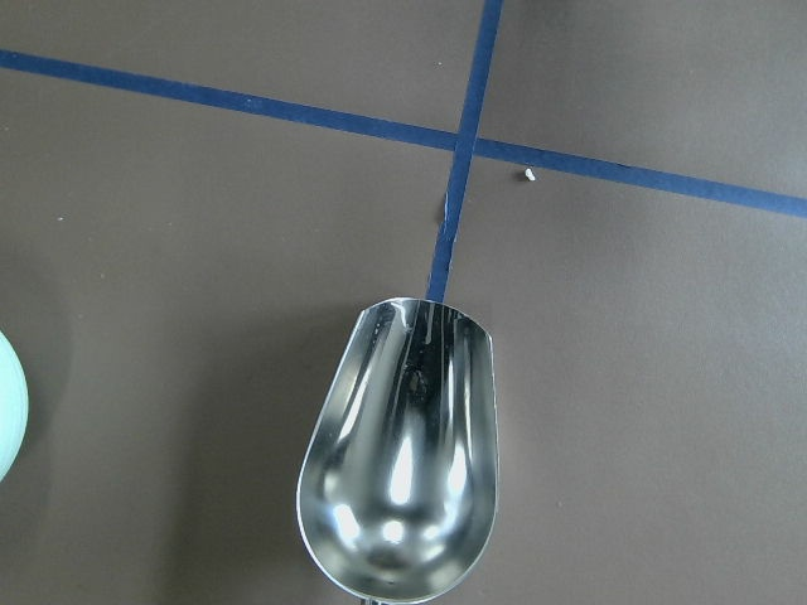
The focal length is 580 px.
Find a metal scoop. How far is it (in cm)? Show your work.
Position in the image: (396, 488)
Edges: (308, 450), (497, 450)
Size in the image = 497 - 308 = 189 px
True size ≈ 9.9 cm
Depth = focal length × true size / size in the image = 580 × 9.9 / 189 = 30.4 cm
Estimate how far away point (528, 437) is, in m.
0.321
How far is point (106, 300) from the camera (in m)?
0.327
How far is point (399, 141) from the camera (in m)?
0.324
